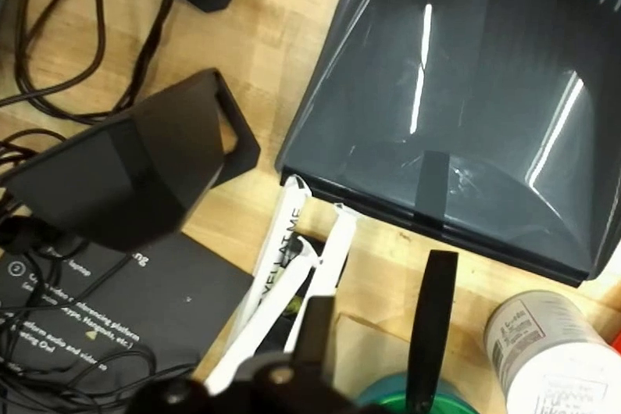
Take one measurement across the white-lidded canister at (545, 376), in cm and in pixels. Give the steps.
True size ~ 7.1 cm
Edge pixels: (502, 391), (618, 352)
Size in the image = sqrt((618 - 502)**2 + (391 - 352)**2) = 122 px
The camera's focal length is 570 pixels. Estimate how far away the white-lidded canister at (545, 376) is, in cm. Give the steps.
Distance from the camera = focal length * true size / size in the image = 570 * 7.1 / 122 = 33.2 cm
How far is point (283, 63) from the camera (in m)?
0.370
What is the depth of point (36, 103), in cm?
37.5
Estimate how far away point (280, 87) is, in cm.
37.3
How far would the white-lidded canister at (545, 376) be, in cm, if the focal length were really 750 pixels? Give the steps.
Distance from the camera = focal length * true size / size in the image = 750 * 7.1 / 122 = 43.6 cm
